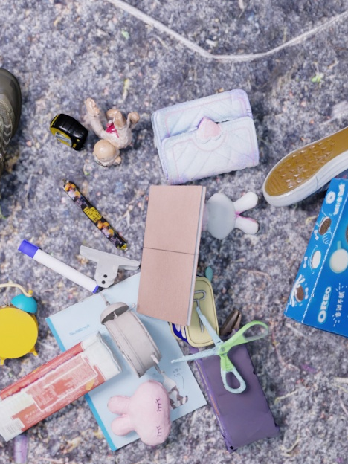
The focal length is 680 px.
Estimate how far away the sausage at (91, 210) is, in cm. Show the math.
Edges: (63, 180), (125, 249)
Physical size parallel to the image plane: about 15.2 cm
Apparent size = sqrt((125 - 63)^2 + (249 - 180)^2) = 93 px
Distance = focal length * physical size / apparent size = 680 * 15.2 / 93 = 111.1 cm
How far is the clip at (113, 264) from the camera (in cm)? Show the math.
Edges: (79, 251), (138, 268)
Physical size parallel to the image plane: about 10.0 cm
Apparent size = sqrt((138 - 79)^2 + (268 - 251)^2) = 61 px
Distance = focal length * physical size / apparent size = 680 * 10.0 / 61 = 111.5 cm
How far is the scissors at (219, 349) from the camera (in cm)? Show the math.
Edges: (172, 359), (243, 391)
Physical size parallel to the image plane: about 12.1 cm
Apparent size = sqrt((243 - 172)^2 + (391 - 359)^2) = 78 px
Distance = focal length * physical size / apparent size = 680 * 12.1 / 78 = 105.5 cm
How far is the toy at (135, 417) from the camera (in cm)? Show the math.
Edges: (150, 379), (150, 446)
Physical size parallel to the image plane: about 10.8 cm
Apparent size = 446 - 379 = 67 px
Distance = focal length * physical size / apparent size = 680 * 10.8 / 67 = 109.6 cm
